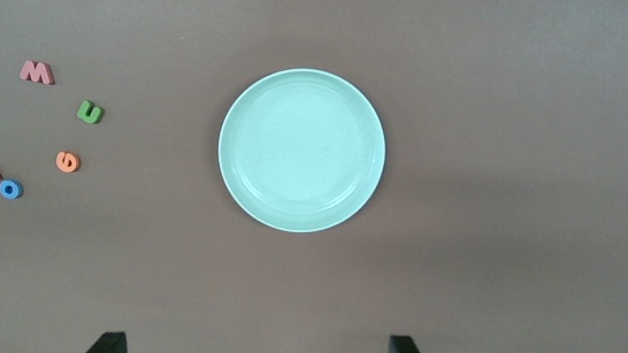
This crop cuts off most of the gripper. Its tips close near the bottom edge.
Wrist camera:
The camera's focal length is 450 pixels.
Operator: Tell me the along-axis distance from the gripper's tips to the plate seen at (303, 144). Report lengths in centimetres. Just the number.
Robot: 39.5
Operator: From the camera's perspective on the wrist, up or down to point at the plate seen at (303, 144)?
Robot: up
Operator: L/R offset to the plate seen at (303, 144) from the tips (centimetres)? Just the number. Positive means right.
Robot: +2.9
